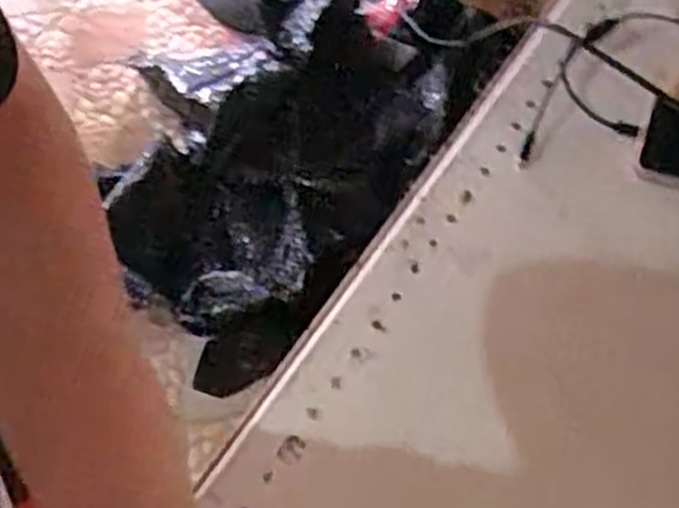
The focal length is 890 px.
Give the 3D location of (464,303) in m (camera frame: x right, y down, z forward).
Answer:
(0.088, 0.035, 0.635)

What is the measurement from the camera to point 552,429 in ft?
1.97

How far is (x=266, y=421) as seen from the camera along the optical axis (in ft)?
1.95

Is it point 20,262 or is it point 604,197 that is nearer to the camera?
point 20,262

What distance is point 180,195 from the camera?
1.54m

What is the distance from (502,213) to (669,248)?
123 millimetres

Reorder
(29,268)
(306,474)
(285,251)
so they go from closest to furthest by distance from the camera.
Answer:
(29,268)
(306,474)
(285,251)

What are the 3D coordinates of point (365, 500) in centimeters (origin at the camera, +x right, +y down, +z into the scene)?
(1.7, 15.6, 57.5)

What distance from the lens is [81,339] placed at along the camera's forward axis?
1.121ft

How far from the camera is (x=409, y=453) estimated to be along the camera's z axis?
589 millimetres

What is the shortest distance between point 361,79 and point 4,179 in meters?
1.23

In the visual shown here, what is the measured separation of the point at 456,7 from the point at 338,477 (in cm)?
115.6

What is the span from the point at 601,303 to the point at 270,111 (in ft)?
3.06

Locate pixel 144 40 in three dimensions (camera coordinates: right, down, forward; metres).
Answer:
(-0.387, -0.424, 1.745)

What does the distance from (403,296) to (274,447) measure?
13.7 cm

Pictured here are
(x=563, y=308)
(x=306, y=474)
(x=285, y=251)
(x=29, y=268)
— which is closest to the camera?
(x=29, y=268)

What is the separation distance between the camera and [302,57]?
57.80 inches

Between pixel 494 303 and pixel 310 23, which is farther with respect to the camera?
pixel 310 23

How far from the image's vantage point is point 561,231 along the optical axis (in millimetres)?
662

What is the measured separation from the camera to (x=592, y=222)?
665 millimetres

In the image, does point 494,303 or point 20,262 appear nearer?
point 20,262

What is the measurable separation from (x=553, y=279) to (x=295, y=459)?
0.22 m

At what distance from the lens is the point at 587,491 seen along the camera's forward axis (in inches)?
22.74
